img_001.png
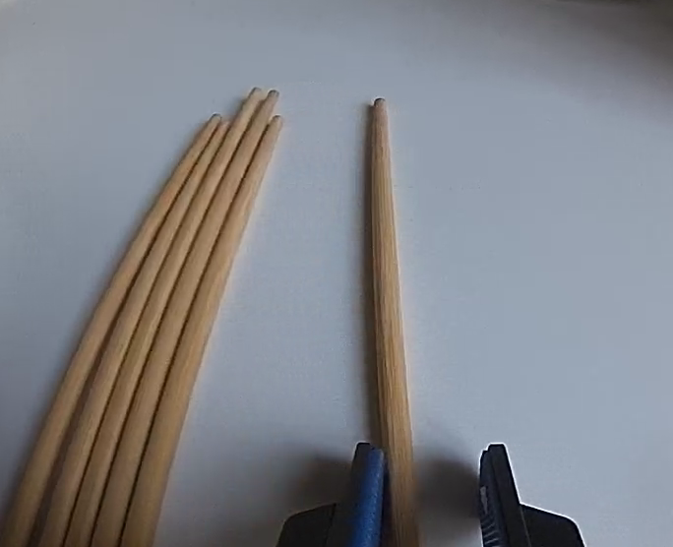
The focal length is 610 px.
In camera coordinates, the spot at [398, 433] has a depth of 13 centimeters.
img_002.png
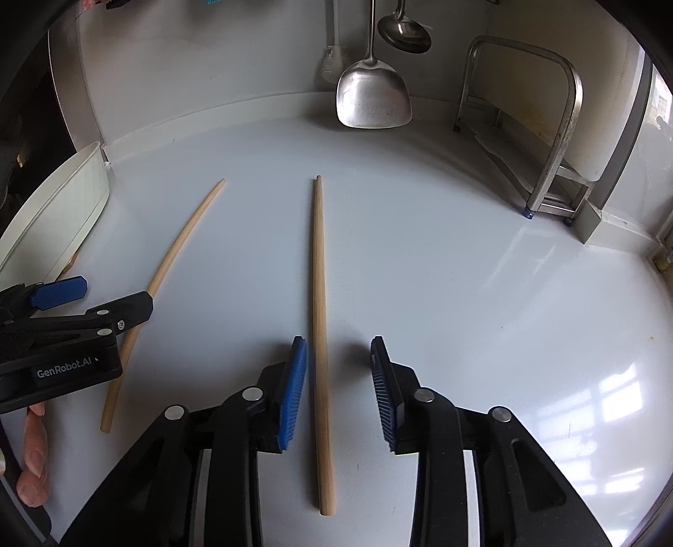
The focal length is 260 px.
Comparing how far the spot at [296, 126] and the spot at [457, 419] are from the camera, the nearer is the spot at [457, 419].
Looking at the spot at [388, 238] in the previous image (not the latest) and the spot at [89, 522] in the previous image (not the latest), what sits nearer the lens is the spot at [89, 522] in the previous image (not the latest).
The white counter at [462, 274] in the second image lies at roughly 16 centimeters from the camera.
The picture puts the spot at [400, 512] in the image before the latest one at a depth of 12 centimeters.
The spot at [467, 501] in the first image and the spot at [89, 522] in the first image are 9 centimeters apart.
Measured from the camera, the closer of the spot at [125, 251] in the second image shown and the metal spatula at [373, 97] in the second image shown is the spot at [125, 251] in the second image shown.
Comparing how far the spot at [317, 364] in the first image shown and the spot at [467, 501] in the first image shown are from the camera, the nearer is the spot at [467, 501] in the first image shown.
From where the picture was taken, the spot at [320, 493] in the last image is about 9 centimeters away.
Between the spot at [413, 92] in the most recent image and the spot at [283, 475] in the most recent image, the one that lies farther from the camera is the spot at [413, 92] in the most recent image.
